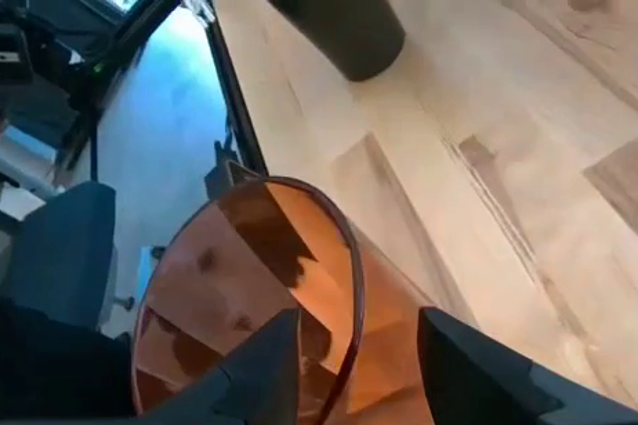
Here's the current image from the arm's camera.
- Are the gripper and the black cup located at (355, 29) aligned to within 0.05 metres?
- nope
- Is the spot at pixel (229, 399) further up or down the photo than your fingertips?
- down
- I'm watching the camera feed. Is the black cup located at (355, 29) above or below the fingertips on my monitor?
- above
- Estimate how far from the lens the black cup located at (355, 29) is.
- ~0.321 metres
